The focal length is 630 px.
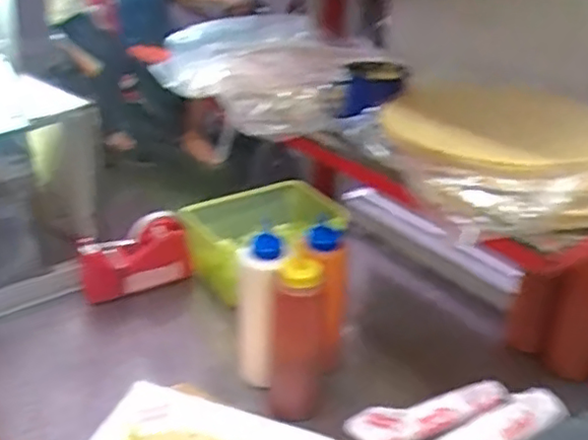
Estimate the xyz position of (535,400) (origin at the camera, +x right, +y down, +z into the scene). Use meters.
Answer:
(0.273, 0.204, 0.702)

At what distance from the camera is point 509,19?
935 mm

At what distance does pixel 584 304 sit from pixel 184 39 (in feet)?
2.047

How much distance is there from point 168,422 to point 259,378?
0.113 metres

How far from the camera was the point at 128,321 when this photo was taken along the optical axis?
2.873ft

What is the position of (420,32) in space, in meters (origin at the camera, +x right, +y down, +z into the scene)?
(0.195, -0.287, 0.957)

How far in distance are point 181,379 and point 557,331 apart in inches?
18.72

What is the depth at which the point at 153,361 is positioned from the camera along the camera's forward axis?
0.801 metres

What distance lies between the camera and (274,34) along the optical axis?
956mm

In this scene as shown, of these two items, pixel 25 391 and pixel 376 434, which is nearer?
pixel 376 434

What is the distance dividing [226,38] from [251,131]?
0.250m

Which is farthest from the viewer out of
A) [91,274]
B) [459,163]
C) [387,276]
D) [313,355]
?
[387,276]

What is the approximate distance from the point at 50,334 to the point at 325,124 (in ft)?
1.518

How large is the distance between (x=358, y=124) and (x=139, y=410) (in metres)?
0.396

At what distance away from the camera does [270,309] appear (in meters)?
0.680

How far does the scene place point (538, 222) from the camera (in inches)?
19.19

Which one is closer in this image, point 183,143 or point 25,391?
point 25,391

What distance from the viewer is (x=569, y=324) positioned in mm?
772

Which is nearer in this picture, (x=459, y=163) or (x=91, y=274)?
(x=459, y=163)

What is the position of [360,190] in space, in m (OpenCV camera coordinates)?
(0.130, -0.059, 1.232)

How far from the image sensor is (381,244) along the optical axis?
1.134 meters

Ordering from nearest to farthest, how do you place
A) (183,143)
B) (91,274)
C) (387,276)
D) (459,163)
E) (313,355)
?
(459,163) < (313,355) < (91,274) < (387,276) < (183,143)

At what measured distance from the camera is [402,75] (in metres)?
0.700
